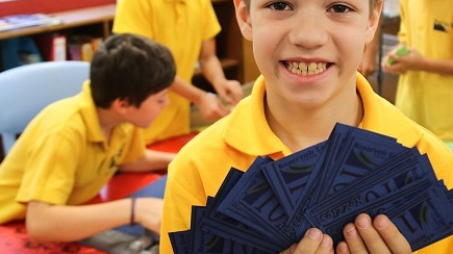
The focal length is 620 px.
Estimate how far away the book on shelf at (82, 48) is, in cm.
350.4
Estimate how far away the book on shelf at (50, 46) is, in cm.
341.8
